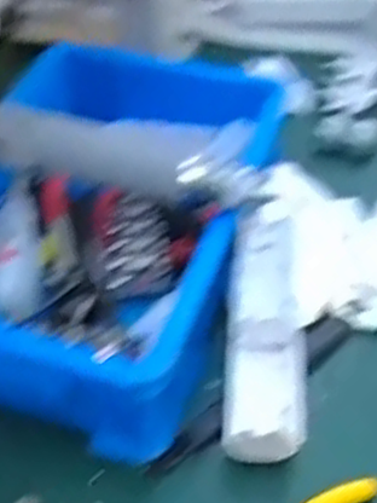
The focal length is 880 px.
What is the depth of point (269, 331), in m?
0.47
